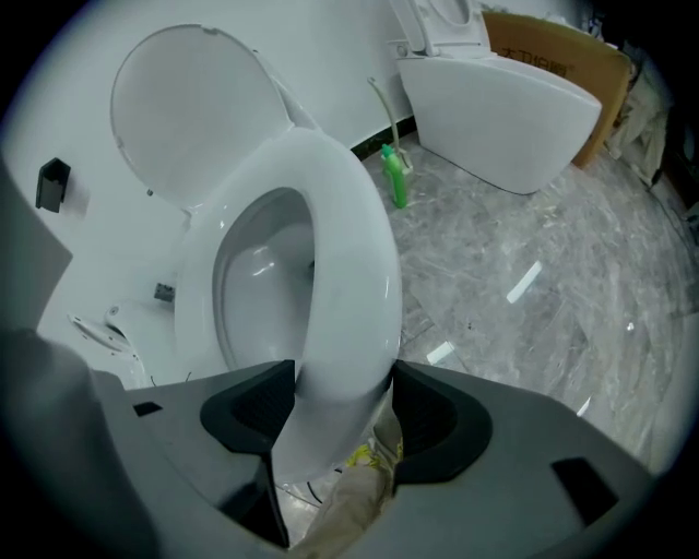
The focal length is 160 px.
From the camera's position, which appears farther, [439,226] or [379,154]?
[379,154]

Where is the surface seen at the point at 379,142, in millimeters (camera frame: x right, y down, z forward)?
(160, -707, 691)

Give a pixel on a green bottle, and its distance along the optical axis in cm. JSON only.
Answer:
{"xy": [395, 180], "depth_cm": 46.6}

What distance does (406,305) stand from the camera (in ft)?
1.532

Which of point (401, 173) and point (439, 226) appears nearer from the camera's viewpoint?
point (401, 173)

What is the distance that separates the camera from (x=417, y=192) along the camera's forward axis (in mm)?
571

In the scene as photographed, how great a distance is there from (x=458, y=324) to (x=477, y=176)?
58.3 cm

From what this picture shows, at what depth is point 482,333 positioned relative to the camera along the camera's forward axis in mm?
363

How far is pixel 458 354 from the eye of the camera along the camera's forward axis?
1.218ft

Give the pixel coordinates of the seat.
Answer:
[350, 252]

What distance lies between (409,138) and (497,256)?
755mm

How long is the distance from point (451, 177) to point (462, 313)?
535 millimetres

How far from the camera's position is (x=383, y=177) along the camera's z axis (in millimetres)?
660

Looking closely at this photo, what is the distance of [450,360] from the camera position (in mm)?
373

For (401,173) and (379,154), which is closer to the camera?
(401,173)

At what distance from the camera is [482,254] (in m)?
0.422

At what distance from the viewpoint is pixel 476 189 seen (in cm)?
48.3

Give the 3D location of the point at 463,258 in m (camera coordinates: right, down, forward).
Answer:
(0.352, -0.070, 0.443)

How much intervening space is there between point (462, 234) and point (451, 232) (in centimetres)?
3.7
